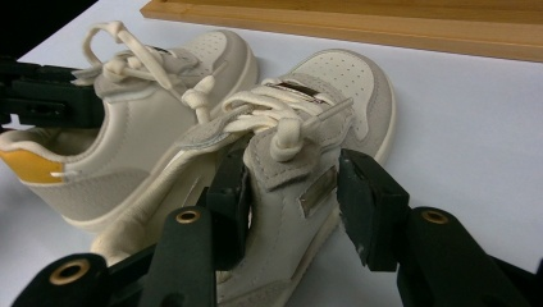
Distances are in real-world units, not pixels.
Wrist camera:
What distance separates pixel (x=314, y=282) from pixel (x=342, y=206)? A rough figure will do. Reply in plain English. Answer: That's roughly 5 centimeters.
Pixel (x=534, y=205) — depth? A rough figure will do. Reply in plain English. Answer: Close to 12 centimeters.
Tell me how far into the scene pixel (x=342, y=206) sits, measured from the camera. A rough figure will do. Reply in plain English. Answer: About 9 centimeters.
Could you work out the distance between pixel (x=334, y=157) and pixel (x=534, y=205)? A rough figure will do. Reply in plain English. Answer: Around 9 centimeters, point to point.
I want to know how far pixel (x=112, y=134) is from pixel (x=542, y=128). A rough figure will do. Reply in plain English. Answer: Just about 21 centimeters.
Work out how far pixel (x=112, y=134) is from the camera's viewpoint. A rough figure will do. Reply in plain English. Answer: 14 centimeters from the camera.
